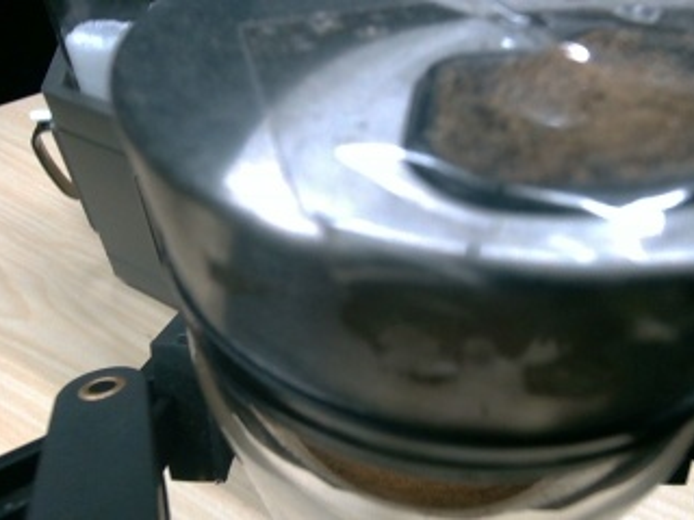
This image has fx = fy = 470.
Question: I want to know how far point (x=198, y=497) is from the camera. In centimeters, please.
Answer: About 22.3 cm.

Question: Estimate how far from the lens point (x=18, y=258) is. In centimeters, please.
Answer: Roughly 34.0 cm.

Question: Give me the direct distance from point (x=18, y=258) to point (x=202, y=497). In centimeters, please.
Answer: Estimated: 22.9 cm.

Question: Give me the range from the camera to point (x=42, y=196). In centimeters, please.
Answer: Roughly 39.1 cm from the viewpoint.

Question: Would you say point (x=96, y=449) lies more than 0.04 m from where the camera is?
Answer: yes

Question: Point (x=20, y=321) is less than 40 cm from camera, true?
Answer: yes

